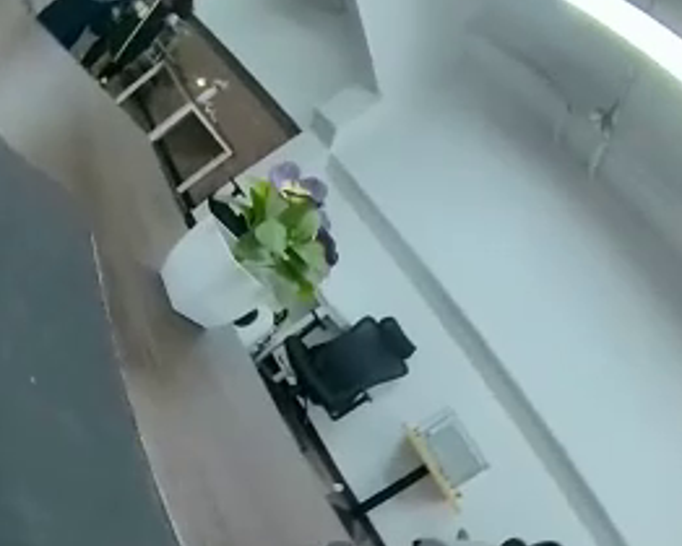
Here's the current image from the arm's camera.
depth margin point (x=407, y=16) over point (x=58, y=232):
2.64 m.
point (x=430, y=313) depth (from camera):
2.71 m.
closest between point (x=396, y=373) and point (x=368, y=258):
Point (x=396, y=373).
